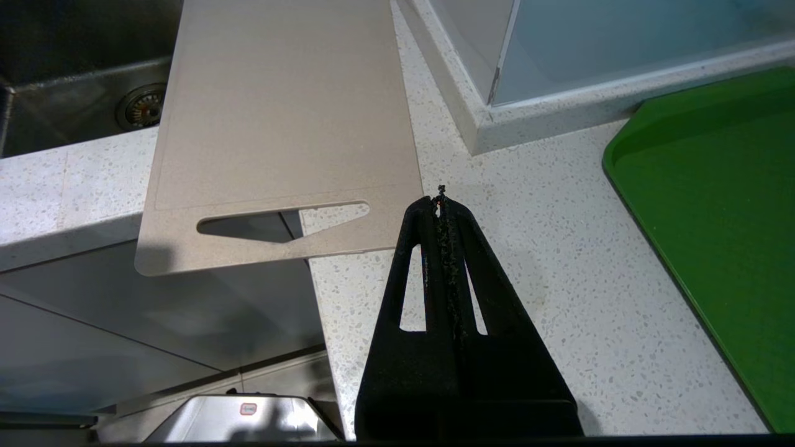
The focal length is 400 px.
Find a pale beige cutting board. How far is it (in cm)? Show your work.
Location: (286, 137)
Opposite edges: (158, 137), (412, 137)
Span in pixels = 412 − 158 = 254 px
True span ≈ 24.5 cm
Distance from the camera = focal length × true span ÷ span in pixels = 400 × 24.5 ÷ 254 = 38.6 cm
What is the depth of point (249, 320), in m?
0.69
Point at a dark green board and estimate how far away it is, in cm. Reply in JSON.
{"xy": [699, 160], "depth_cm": 37.2}
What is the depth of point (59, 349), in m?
0.59
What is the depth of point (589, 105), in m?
0.36
